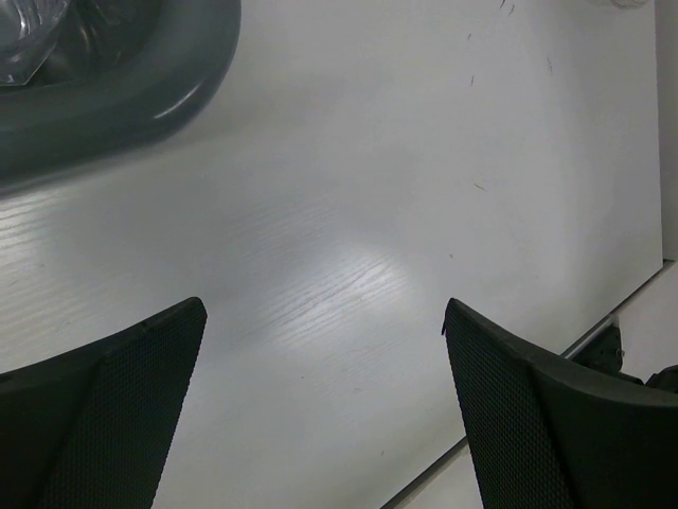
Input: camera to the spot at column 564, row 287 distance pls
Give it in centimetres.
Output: Around 49.6 cm.
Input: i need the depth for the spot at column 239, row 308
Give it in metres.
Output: Estimated at 0.287 m.
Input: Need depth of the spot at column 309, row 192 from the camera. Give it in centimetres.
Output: About 30.3 cm.
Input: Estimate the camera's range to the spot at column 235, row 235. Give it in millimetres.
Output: Close to 278 mm.
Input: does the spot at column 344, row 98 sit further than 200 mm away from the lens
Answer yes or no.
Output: Yes
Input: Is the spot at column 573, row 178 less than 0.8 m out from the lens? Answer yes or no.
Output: Yes
